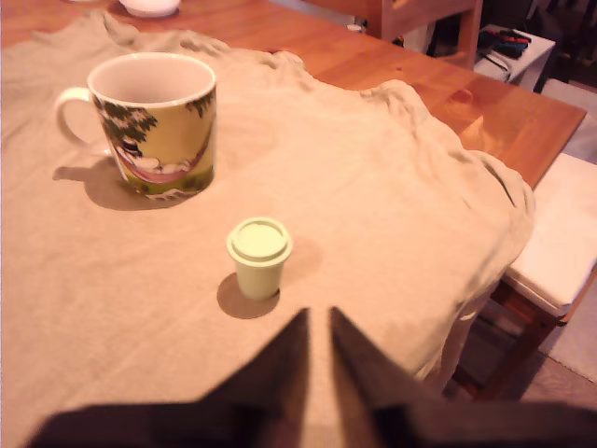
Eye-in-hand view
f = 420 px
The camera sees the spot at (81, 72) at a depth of 0.44 metres.
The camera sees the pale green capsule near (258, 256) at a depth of 0.22 metres.
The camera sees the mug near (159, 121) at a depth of 0.26 metres.
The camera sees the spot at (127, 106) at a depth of 0.25 metres.
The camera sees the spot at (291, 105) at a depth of 0.43 metres.
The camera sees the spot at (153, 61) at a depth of 0.31 metres.
